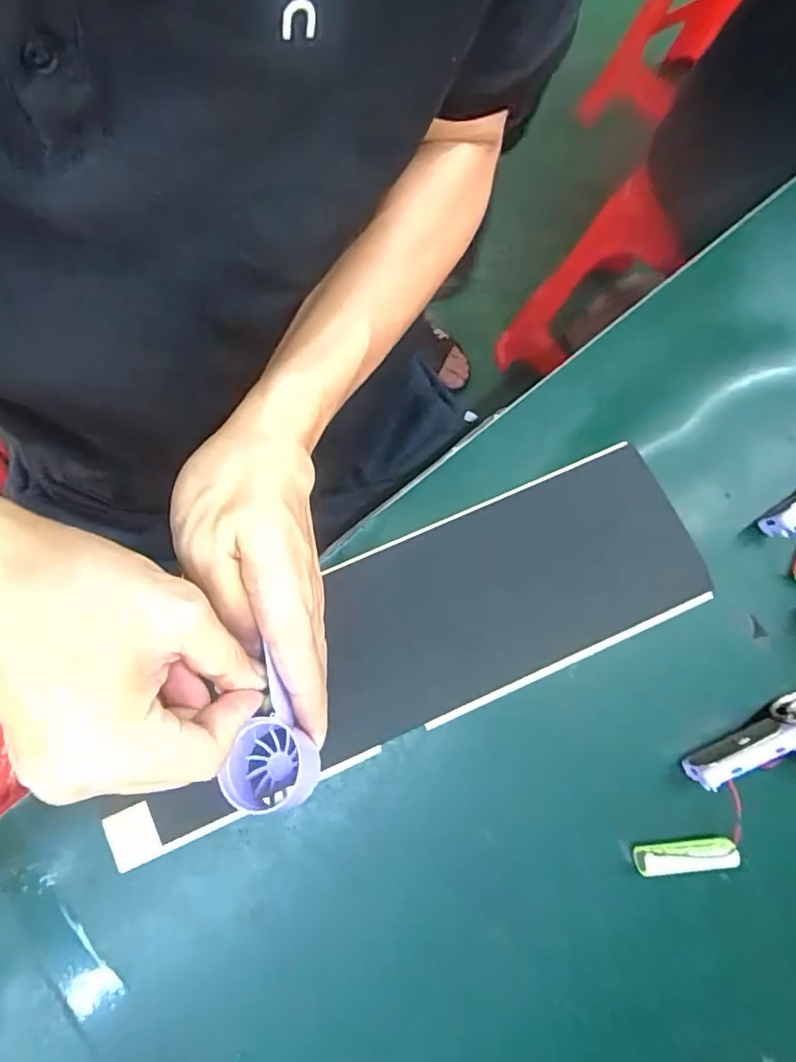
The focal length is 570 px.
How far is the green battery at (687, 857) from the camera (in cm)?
30.8
